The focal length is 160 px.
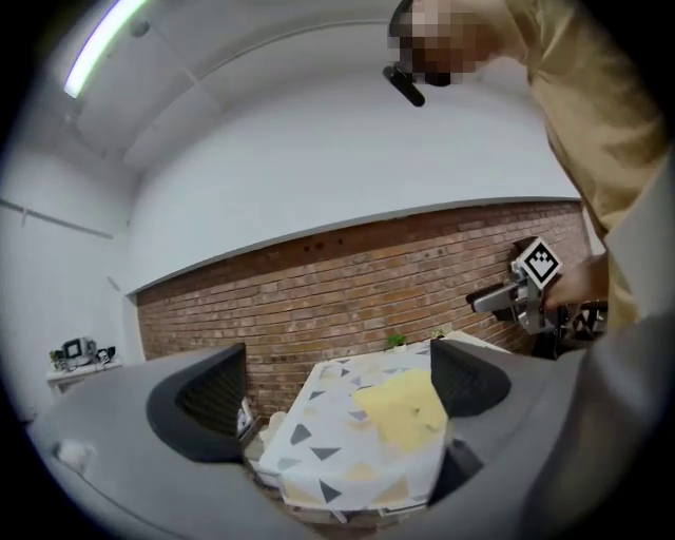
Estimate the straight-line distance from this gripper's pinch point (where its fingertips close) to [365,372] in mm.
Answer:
625

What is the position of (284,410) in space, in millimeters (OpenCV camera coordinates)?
(-352, 903, 765)

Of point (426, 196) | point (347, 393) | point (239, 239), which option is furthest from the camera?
point (239, 239)

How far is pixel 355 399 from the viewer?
0.432 metres

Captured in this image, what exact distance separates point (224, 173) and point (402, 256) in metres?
1.276

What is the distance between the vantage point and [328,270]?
33.30 inches

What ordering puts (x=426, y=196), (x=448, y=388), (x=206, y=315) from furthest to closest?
(x=206, y=315)
(x=426, y=196)
(x=448, y=388)

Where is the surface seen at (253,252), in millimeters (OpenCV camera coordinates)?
(-538, -95, 913)

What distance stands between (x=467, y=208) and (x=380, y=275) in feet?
2.344

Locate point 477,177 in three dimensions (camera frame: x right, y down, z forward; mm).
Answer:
(793, -523, 670)

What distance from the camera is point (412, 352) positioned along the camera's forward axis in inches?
25.83

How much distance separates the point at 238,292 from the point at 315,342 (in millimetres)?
570

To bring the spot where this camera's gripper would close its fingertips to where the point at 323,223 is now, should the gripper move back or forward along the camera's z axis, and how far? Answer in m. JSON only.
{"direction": "forward", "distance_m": 0.619}

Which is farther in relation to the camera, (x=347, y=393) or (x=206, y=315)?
(x=206, y=315)

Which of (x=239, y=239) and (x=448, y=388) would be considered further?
(x=239, y=239)

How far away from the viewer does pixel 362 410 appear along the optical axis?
37.1cm

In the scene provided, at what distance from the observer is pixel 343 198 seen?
2.399 ft

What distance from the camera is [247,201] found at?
0.794m

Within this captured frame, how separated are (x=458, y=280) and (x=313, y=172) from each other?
98.2 centimetres

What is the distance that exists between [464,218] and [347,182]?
728 millimetres

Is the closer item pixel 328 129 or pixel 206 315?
pixel 328 129

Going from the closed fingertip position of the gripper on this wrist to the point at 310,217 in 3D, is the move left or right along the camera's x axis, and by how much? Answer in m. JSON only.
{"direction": "left", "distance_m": 0.151}

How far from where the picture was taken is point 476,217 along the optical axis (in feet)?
2.563

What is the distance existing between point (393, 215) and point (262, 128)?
1.139 metres

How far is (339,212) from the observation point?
0.726 metres

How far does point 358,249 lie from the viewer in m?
0.842

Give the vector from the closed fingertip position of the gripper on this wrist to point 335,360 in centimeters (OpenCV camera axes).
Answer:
(-3.1, 44.0, 66.4)
